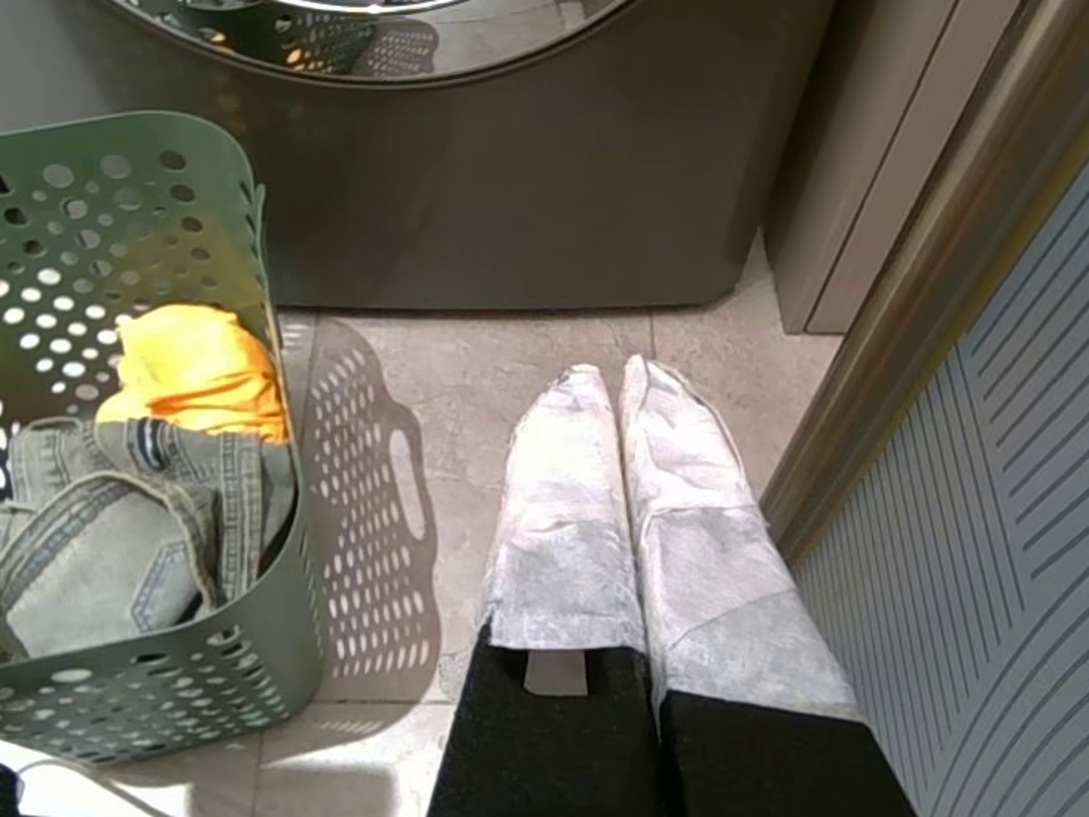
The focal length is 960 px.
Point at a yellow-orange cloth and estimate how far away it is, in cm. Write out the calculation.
Position in the image: (197, 363)
Endpoints: (123, 359), (275, 378)
Apparent size = sqrt((275 - 123)^2 + (378 - 359)^2) = 153 px
True size: about 12.2 cm
Depth = focal length * true size / apparent size = 960 * 12.2 / 153 = 76.5 cm
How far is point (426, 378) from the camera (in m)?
0.918
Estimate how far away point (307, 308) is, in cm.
95.4
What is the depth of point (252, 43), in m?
0.669
